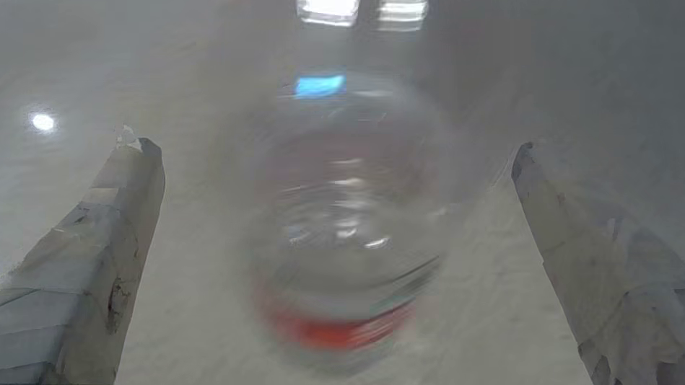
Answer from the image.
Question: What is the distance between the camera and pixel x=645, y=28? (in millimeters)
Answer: Approximately 300 mm.

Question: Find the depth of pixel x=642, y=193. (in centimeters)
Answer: It's 23.7 cm away.

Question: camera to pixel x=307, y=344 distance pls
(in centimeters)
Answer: Approximately 19.8 cm.

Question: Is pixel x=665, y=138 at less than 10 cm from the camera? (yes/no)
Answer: no

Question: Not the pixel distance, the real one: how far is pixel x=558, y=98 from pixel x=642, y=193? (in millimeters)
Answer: 67 mm or so.

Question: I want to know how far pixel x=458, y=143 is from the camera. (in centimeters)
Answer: Looks like 25.4 cm.

